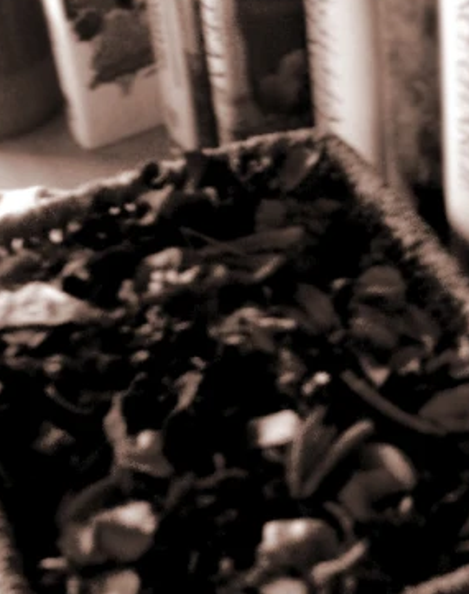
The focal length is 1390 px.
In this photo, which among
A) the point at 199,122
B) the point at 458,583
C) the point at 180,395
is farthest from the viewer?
the point at 199,122

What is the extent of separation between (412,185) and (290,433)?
0.54 ft

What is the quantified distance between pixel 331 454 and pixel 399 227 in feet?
0.38

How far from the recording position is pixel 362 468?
42cm

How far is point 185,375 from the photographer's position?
0.46 m

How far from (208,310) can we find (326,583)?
13 centimetres

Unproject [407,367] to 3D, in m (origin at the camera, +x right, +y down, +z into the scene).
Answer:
(0.06, 0.02, 0.45)

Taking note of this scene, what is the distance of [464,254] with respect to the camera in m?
0.52

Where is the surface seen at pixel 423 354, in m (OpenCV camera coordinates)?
(0.06, 0.02, 0.46)

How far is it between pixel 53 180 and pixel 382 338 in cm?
28

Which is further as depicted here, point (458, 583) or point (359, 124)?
point (359, 124)

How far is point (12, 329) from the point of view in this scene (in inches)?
19.4

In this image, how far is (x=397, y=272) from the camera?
0.49m

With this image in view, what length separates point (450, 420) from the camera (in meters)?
0.43

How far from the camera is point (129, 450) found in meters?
0.44

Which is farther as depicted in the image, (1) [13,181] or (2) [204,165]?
(1) [13,181]

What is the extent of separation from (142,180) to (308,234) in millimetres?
73

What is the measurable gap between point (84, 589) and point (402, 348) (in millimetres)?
132

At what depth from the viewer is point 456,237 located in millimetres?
525

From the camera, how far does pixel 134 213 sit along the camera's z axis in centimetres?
54

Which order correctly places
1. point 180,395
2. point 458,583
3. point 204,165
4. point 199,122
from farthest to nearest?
point 199,122 > point 204,165 > point 180,395 > point 458,583

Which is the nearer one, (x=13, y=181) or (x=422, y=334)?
(x=422, y=334)

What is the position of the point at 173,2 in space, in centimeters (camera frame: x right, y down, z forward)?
(-3, -13, 63)
